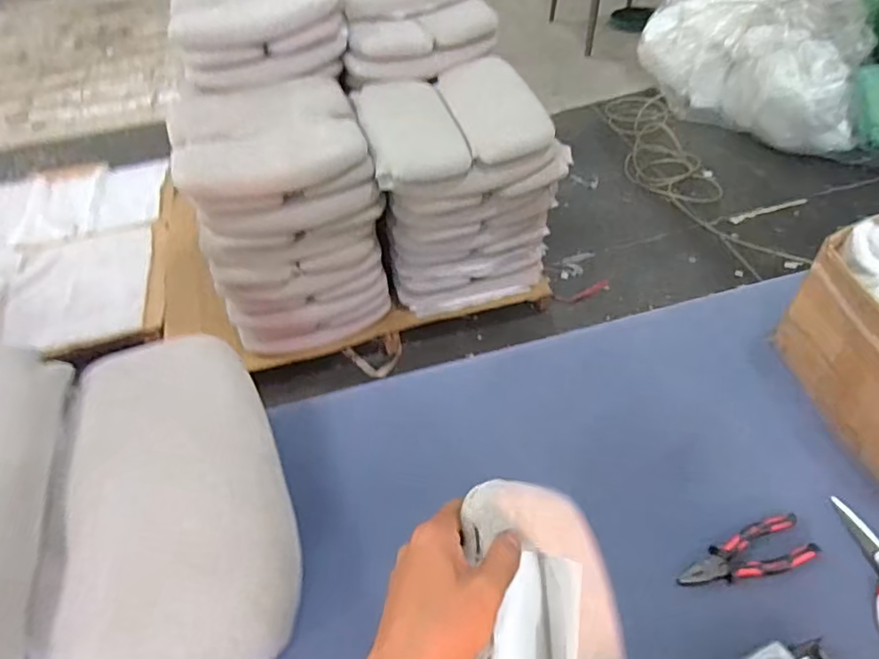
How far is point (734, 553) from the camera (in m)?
0.640
